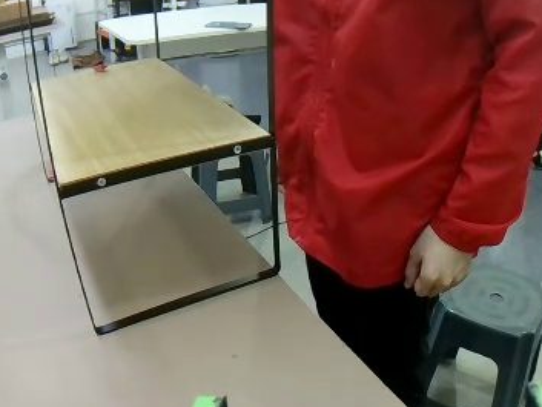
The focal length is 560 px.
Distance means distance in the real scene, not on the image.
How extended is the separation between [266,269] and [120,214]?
0.797 ft

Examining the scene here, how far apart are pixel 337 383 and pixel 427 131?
13.79 inches

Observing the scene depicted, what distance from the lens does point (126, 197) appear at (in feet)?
2.562

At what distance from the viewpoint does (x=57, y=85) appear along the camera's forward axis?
2.427 feet

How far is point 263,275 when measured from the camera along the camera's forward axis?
60.0 centimetres

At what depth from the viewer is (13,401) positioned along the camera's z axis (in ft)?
1.453

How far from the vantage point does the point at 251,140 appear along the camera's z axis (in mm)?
520

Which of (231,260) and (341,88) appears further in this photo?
(341,88)

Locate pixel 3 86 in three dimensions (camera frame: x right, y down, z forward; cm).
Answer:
(-122.9, -54.0, 230.0)

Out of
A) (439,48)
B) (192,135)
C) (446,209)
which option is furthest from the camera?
(446,209)

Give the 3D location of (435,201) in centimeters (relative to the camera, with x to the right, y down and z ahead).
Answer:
(21.8, -0.3, 71.5)

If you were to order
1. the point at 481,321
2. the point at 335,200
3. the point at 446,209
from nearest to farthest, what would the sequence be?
the point at 446,209, the point at 335,200, the point at 481,321

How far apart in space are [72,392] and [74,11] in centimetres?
642.0

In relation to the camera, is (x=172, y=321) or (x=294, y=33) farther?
(x=294, y=33)

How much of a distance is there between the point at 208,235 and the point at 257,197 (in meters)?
1.795

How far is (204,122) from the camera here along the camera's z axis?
0.568 m

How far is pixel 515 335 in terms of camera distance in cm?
112.1

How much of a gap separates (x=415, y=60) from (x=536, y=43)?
0.147 meters

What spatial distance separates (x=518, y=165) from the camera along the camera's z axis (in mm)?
618

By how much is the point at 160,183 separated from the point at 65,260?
0.717ft

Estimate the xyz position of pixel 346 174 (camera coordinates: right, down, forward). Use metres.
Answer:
(0.099, -0.039, 0.731)

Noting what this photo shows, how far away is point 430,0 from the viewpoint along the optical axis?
590 mm

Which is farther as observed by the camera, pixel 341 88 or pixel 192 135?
pixel 341 88
